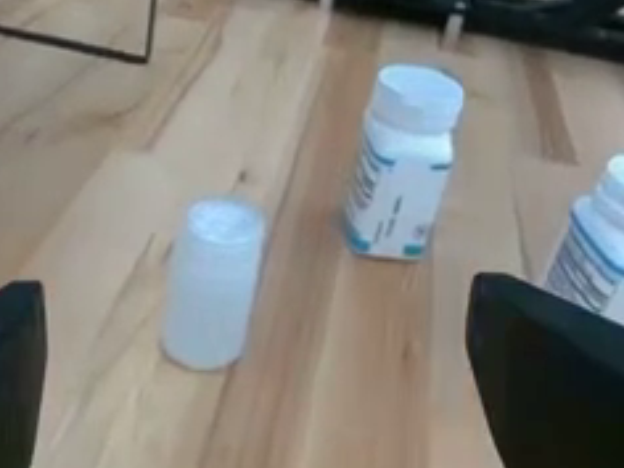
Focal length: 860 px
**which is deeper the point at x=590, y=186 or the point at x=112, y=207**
The point at x=590, y=186

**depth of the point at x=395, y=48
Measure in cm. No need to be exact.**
Around 68 centimeters

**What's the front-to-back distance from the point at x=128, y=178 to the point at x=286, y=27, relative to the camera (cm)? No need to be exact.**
Around 23 centimeters

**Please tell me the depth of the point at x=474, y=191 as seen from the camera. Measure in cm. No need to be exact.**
Around 50 centimeters

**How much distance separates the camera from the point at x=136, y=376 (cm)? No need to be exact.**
Around 32 centimeters

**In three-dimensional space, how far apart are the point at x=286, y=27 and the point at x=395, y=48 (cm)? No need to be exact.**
Around 9 centimeters

